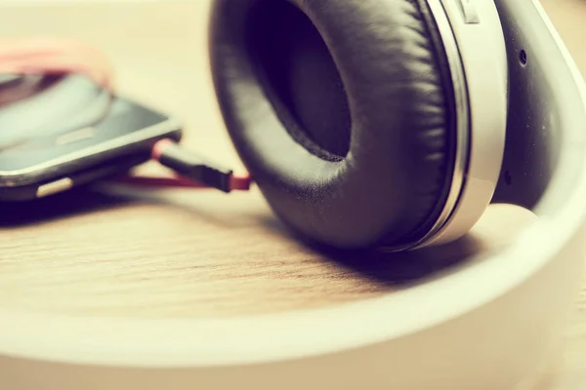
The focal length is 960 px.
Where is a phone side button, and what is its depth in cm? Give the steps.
Pixel: (54, 187)
Edge pixels: (36, 194), (72, 180)
Size in pixels = sqrt((72 - 36)**2 + (194 - 180)**2) = 39 px
True size ~ 1.1 cm
Distance from the camera = focal length * true size / size in pixels = 960 * 1.1 / 39 = 27.1 cm
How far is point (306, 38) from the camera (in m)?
0.255
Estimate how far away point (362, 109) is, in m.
0.223
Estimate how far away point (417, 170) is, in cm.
21.7
